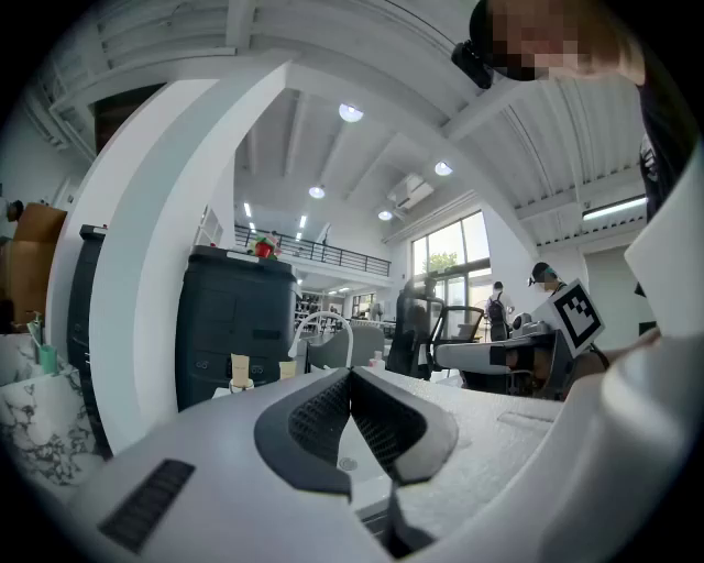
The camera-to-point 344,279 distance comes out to 6.62 m.
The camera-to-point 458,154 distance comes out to 1.23 m.
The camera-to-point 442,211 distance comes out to 4.97 m.
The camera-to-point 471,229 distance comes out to 4.54 m.
